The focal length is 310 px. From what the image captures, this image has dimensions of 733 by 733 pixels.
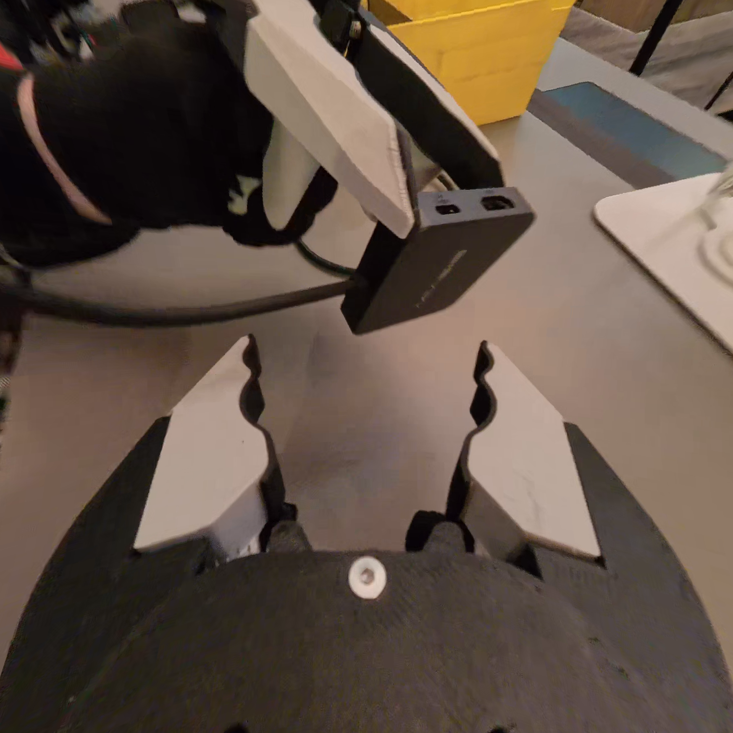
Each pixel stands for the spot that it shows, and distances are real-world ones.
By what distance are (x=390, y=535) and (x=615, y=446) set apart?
149mm

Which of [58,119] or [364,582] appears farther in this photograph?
[58,119]

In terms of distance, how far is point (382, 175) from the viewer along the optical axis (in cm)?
7.9

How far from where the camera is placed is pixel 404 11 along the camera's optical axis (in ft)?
1.331

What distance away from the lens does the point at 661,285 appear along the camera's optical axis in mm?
249

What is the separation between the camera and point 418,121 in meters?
0.127

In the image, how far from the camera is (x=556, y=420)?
87mm

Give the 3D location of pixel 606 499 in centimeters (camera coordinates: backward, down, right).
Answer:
(-6.6, 2.9, 5.2)

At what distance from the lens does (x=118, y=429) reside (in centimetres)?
21.1

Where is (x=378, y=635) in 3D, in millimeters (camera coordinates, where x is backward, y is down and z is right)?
(-43, 38, 2)

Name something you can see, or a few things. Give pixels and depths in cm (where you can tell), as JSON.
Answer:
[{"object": "counter", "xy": [555, 357], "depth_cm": 22.3}, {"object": "black cable", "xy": [159, 313]}]

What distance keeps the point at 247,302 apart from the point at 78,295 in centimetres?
26.7

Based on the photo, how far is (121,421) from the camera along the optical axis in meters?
0.213

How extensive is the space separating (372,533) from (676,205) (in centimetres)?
39.7

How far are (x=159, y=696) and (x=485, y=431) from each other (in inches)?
3.00

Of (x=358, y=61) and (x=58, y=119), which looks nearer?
(x=358, y=61)

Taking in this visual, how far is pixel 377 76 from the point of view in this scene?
0.126 m

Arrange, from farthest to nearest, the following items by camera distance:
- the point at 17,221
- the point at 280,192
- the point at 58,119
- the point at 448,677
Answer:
the point at 17,221 → the point at 58,119 → the point at 280,192 → the point at 448,677
